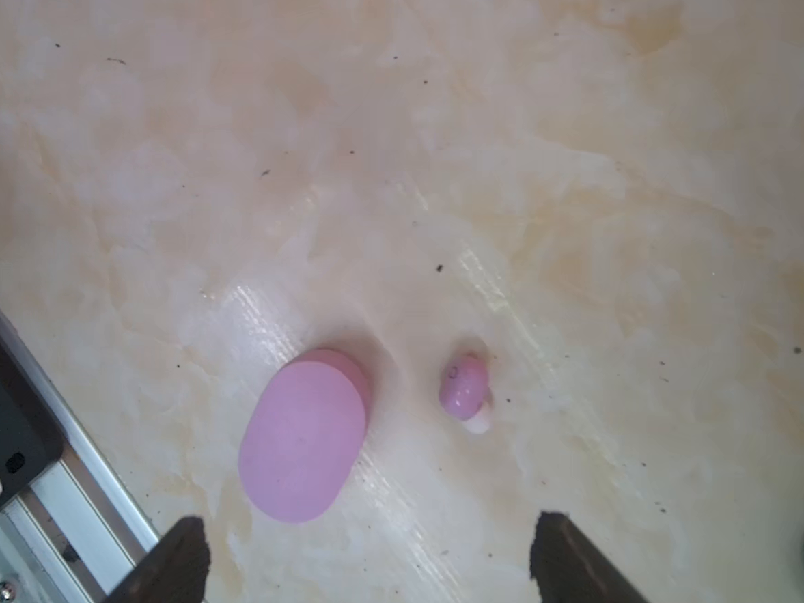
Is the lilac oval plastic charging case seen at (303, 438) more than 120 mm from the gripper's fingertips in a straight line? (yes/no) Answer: No.
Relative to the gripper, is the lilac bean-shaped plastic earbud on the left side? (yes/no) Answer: No.
